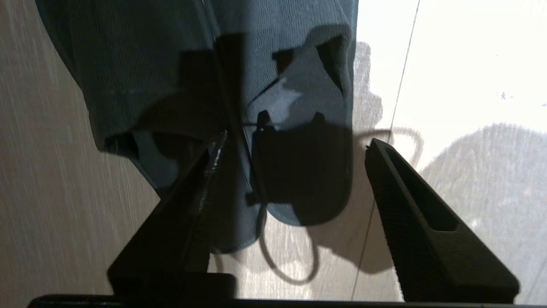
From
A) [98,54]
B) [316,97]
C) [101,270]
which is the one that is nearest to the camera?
[98,54]

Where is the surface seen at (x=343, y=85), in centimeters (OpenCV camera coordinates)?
(5.1, -5.4, 21.0)

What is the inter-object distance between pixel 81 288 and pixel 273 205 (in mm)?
213

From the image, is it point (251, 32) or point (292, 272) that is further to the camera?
point (292, 272)

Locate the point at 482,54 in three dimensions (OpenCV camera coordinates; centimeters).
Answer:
(16.1, -8.0, 21.4)

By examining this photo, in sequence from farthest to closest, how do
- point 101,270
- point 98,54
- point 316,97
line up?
point 101,270
point 316,97
point 98,54

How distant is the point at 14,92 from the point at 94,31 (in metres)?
0.103

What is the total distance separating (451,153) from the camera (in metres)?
0.240

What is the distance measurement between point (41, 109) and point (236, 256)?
0.668 feet

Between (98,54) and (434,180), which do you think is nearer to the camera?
(98,54)

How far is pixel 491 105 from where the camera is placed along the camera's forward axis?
0.228 metres

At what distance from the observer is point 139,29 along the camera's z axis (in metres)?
0.170

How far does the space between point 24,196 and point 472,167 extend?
0.394 meters

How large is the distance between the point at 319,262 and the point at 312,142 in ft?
0.408

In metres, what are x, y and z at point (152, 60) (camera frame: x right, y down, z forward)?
(-0.079, -0.062, 0.177)

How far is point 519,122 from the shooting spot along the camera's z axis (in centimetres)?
23.3

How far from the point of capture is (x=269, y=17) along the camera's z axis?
0.178 m

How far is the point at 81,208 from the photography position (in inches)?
9.54

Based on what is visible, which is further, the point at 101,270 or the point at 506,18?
the point at 101,270

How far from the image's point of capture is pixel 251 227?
25.3 centimetres

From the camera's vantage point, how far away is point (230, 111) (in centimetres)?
21.5

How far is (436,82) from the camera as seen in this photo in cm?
22.0

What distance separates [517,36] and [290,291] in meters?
0.295
